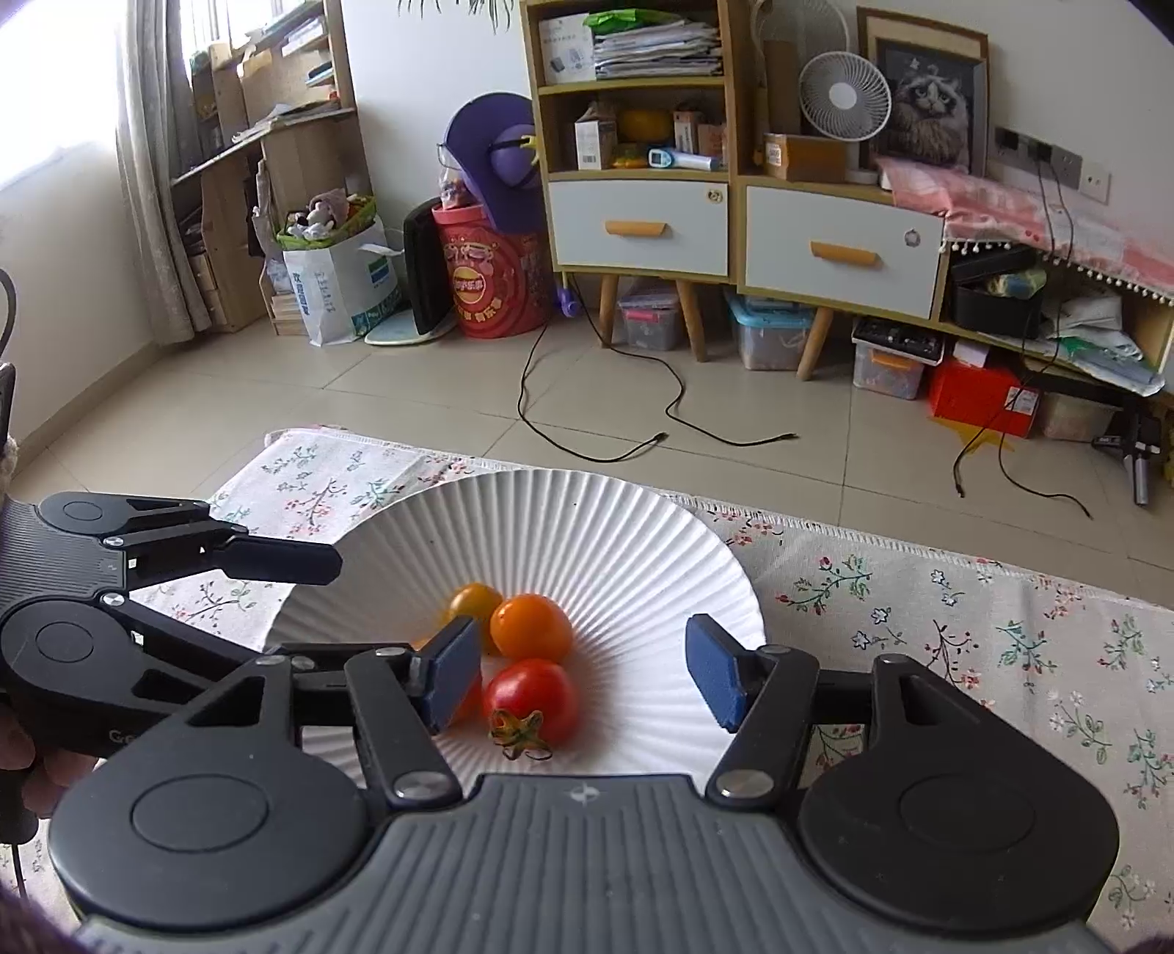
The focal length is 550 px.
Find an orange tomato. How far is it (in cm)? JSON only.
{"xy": [530, 628], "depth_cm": 21.2}
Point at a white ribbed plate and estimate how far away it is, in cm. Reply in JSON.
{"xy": [588, 529], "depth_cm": 26.0}
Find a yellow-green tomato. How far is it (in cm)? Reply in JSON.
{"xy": [475, 600], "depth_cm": 23.0}
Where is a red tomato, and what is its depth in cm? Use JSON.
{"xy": [533, 701], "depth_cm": 18.3}
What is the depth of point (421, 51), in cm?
102.8
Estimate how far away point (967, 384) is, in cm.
81.7
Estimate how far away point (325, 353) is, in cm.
139.2
